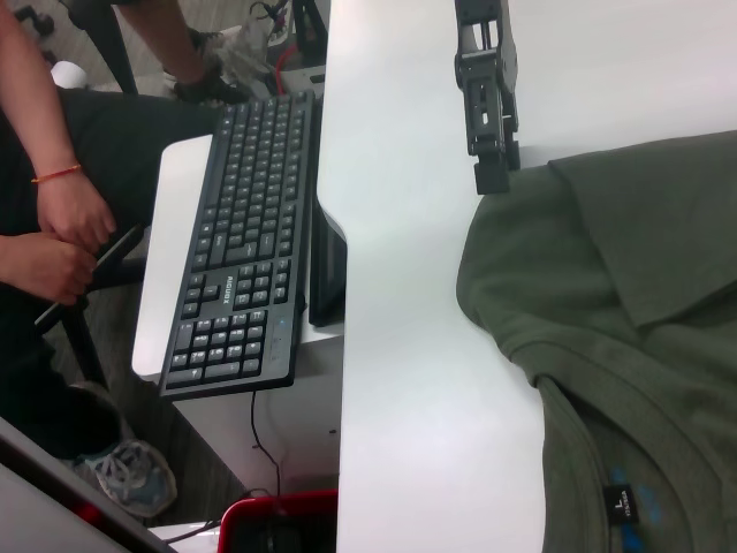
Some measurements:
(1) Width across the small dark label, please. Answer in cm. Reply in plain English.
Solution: About 1.2 cm across.
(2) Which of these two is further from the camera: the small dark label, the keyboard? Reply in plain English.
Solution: It would be the keyboard.
